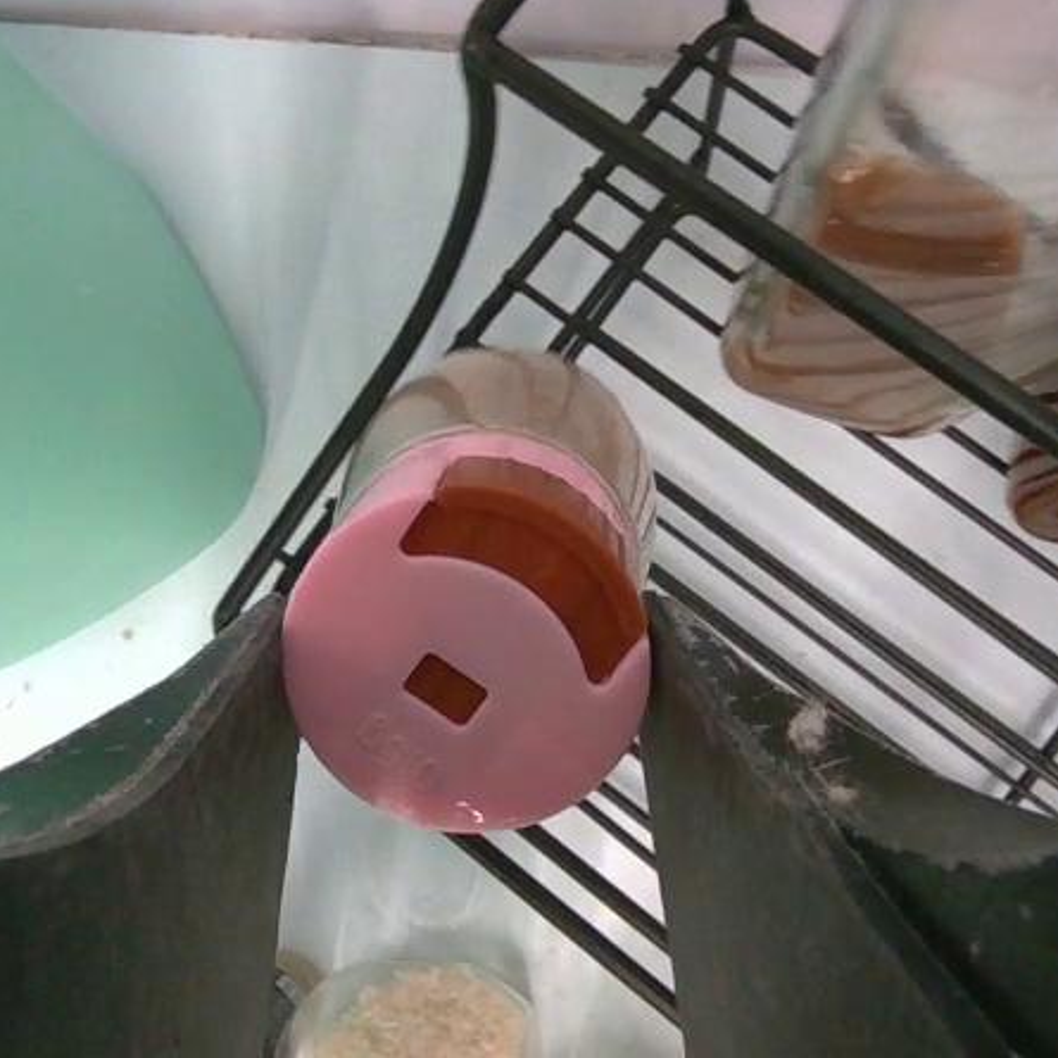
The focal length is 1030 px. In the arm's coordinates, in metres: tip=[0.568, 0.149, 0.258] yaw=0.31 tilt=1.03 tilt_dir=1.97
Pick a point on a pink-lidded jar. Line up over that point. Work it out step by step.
Pink-lidded jar: pixel (462, 616)
Spot straight below the gripper: (470, 609)
Gap right in the picture ≈ 0.003 m
Gap up in the picture ≈ -0.002 m
Picture right, in the arm's axes = (cos(yaw), sin(yaw)) = (cos(0.31), sin(0.31)) = (0.952, 0.305)
Picture up, in the arm's axes = (-sin(yaw), cos(yaw)) = (-0.305, 0.952)
Move = gap right × picture right + gap up × picture up = 0.003 × (0.952, 0.305) + (-0.002) × (-0.305, 0.952) = (0.003, -0.001) m
New position = tip + move = (0.568, 0.149) + (0.003, -0.001) = (0.571, 0.148) m
Distance to move = √(0.003² + (-0.001)²) = 0.003 m
Lined up before the move (within 0.02 m)? 0.003 < 0.02, so yes
